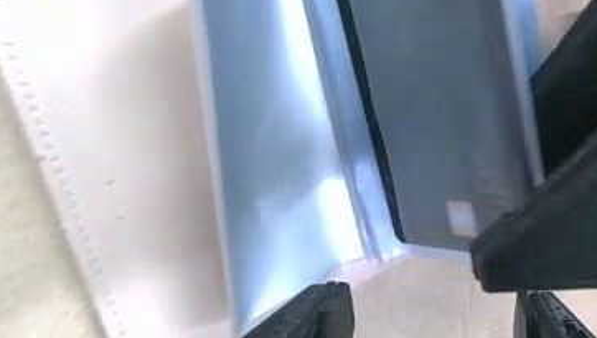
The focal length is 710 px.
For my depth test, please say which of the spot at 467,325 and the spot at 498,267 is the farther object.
The spot at 467,325.
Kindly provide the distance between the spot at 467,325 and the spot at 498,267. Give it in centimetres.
9.3 centimetres.
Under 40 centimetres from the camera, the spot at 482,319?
Yes.
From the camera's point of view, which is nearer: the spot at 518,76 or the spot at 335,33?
The spot at 518,76.
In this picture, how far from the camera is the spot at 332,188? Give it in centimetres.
20.9 centimetres.
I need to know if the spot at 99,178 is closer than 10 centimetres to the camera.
No.
